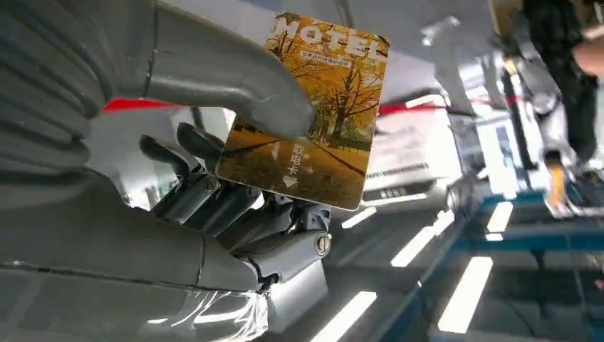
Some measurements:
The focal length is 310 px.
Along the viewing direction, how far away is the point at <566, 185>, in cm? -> around 158.6cm
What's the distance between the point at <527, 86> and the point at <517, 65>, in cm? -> around 12.5cm
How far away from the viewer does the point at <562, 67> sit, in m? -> around 1.556m
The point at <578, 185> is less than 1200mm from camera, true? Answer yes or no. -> no
